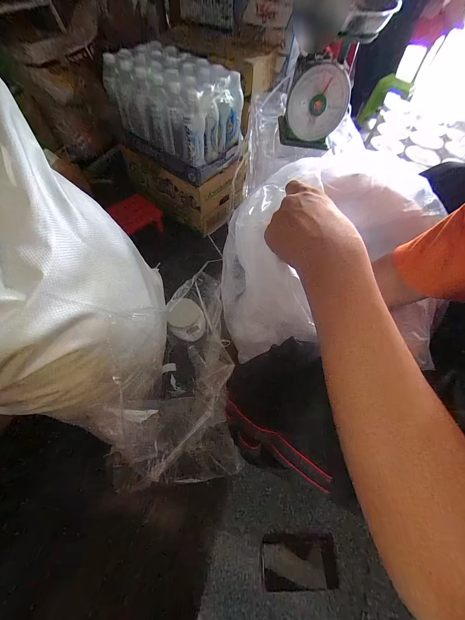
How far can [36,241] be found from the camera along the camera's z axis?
29.6cm

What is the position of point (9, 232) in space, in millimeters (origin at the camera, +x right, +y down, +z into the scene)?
(-267, -92, 286)

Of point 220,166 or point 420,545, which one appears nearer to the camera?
point 420,545

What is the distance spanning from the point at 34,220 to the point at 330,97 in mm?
644

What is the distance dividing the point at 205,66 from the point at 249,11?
0.801 ft

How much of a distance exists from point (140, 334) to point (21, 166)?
27.8 centimetres

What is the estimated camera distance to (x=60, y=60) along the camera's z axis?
76.4 cm

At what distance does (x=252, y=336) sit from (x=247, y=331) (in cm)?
2.1

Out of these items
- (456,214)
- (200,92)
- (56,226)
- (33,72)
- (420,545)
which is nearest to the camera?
(420,545)

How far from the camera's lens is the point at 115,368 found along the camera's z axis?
37.7cm

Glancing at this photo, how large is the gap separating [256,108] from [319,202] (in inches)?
26.36

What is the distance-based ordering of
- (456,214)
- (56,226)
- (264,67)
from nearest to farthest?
(456,214) < (56,226) < (264,67)

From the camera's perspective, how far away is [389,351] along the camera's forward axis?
0.628 ft

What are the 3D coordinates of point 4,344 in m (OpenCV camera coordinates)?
(-0.250, 0.038, 0.261)

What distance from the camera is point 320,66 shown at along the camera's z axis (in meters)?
0.515

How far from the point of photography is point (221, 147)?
2.583 ft

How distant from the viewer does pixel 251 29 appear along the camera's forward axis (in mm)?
812

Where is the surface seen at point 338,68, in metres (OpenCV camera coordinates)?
(0.230, -0.523, 0.517)

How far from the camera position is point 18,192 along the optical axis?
304 mm

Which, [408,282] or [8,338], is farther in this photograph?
[408,282]

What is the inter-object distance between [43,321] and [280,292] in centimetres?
29.3

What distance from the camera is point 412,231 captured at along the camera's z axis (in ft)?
1.322

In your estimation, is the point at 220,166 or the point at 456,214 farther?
the point at 220,166
